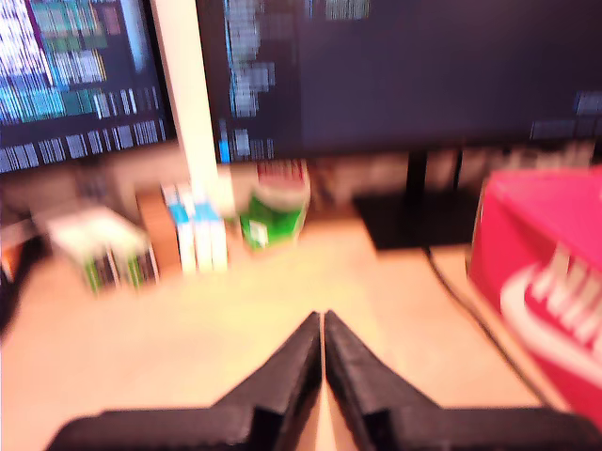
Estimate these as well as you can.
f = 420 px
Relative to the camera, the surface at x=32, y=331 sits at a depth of 40.3 centimeters.
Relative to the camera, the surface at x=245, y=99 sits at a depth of 45.1 centimeters.
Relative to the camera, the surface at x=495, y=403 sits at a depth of 31.2 centimeters.
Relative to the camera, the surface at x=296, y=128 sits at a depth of 46.9 centimeters.
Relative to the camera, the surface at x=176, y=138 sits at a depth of 51.7 centimeters.
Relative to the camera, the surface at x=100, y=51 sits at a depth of 43.4 centimeters.
